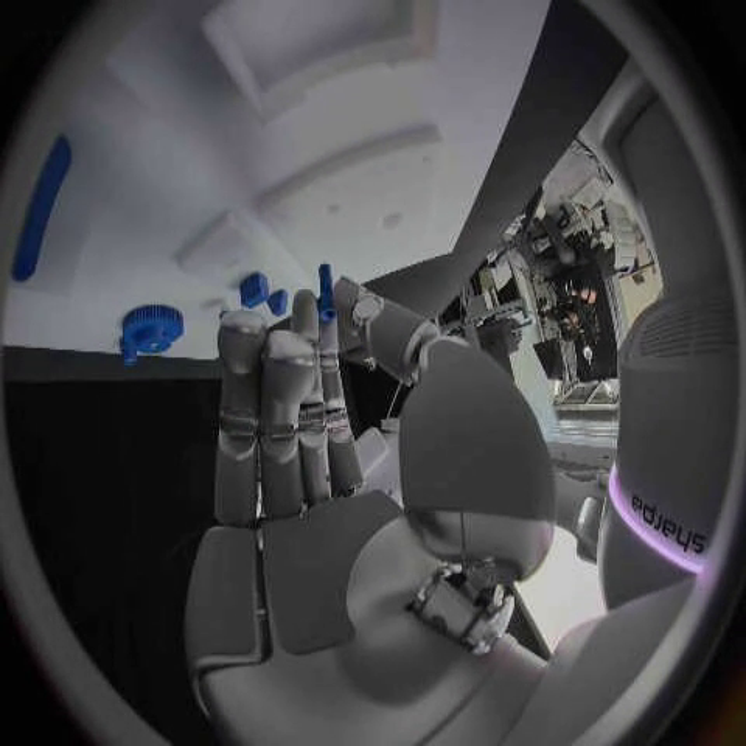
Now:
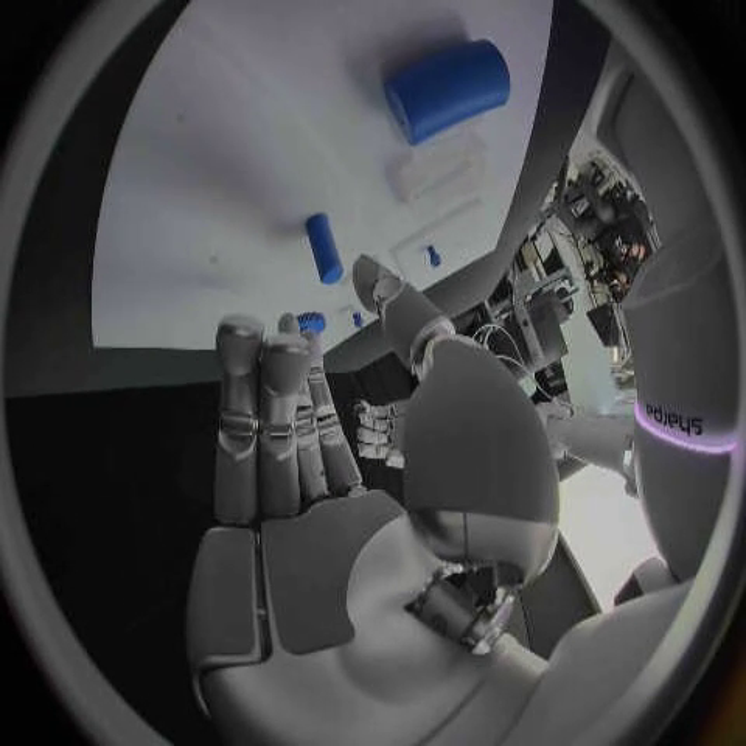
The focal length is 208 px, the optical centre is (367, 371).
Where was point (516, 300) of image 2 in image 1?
[468, 323]
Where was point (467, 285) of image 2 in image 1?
[411, 295]
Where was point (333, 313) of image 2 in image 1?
[197, 309]
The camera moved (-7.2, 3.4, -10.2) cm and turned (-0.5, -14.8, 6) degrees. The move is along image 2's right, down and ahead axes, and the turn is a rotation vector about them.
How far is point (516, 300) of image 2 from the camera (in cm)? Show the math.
Match in image 1: (468, 323)
Lens distortion: too large to triangulate
Depth: about 109.1 cm
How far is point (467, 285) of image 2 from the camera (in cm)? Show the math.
Match in image 1: (411, 295)
Lens distortion: too large to triangulate
Depth: about 44.1 cm
